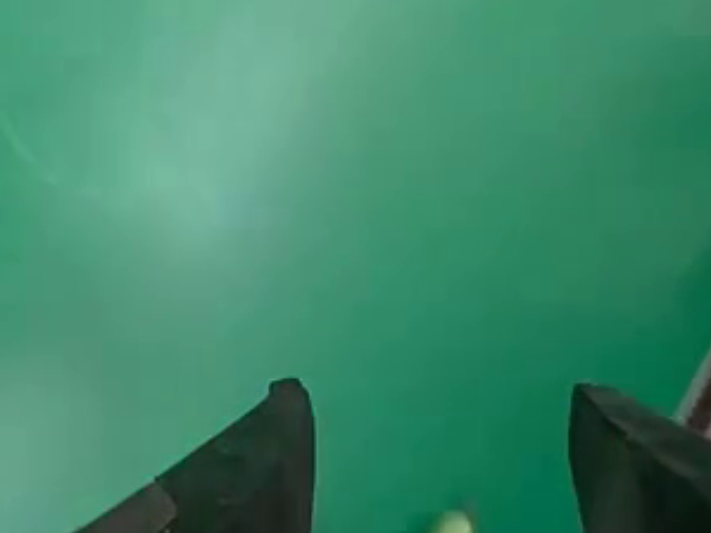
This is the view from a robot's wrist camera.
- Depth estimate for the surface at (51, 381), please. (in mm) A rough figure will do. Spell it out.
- Two hundred seventy-seven millimetres
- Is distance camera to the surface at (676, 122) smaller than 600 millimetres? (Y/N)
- Y
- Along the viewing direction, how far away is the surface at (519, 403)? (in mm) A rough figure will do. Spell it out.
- Three hundred sixty-three millimetres
